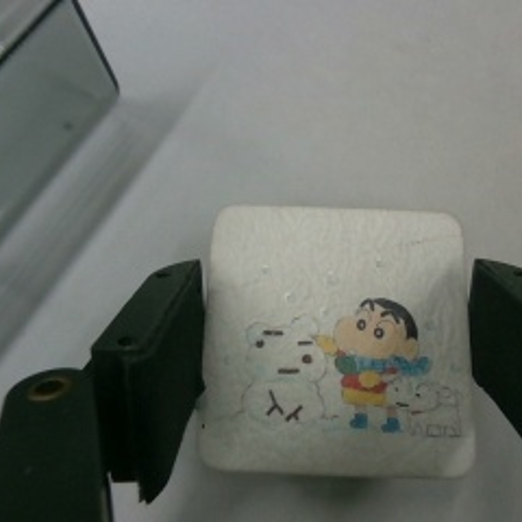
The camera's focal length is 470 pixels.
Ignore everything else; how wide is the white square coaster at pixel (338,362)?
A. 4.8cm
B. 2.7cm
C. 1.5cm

A

